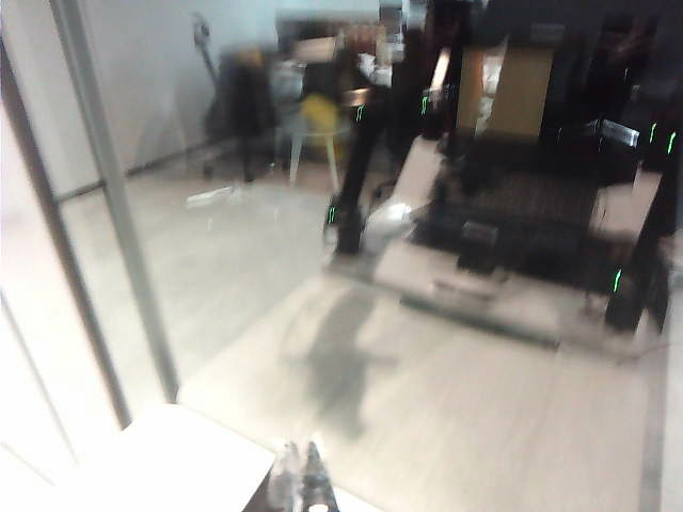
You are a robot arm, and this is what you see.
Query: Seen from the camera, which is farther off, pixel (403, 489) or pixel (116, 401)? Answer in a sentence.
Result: Of pixel (403, 489) and pixel (116, 401), the one farther from the camera is pixel (116, 401).
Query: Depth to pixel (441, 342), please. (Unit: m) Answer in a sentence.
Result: Pixel (441, 342) appears at a camera distance of 0.973 m.
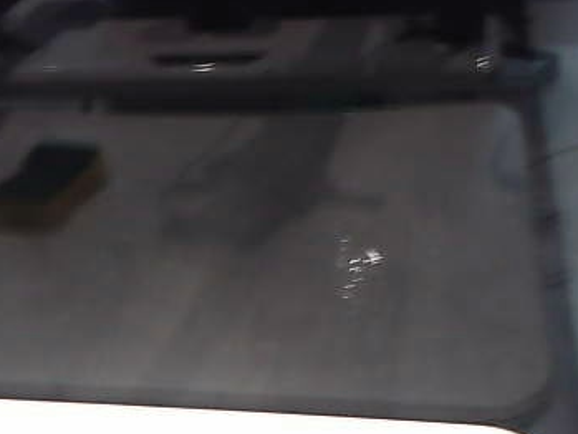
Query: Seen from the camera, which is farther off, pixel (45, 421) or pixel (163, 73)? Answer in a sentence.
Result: Of pixel (45, 421) and pixel (163, 73), the one farther from the camera is pixel (163, 73).
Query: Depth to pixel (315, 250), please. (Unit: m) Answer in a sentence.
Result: Pixel (315, 250) appears at a camera distance of 0.645 m.
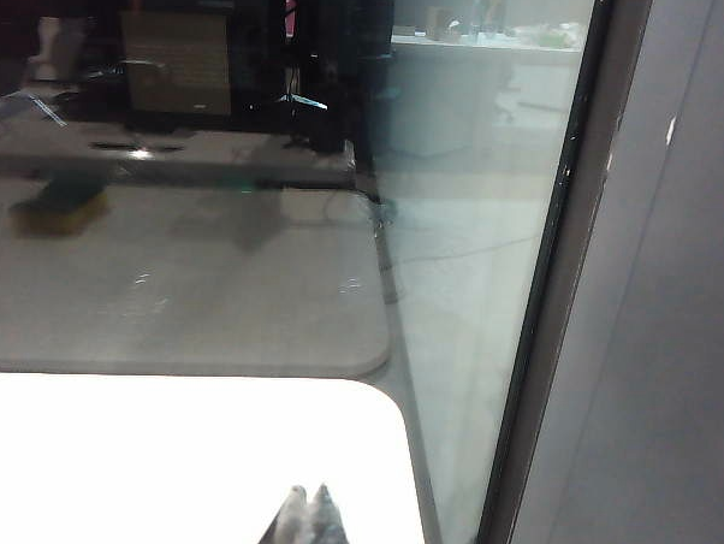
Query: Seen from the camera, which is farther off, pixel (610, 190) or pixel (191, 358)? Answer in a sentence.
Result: Of pixel (610, 190) and pixel (191, 358), the one farther from the camera is pixel (191, 358).
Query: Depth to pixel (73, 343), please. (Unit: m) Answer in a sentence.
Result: Pixel (73, 343) appears at a camera distance of 0.472 m.
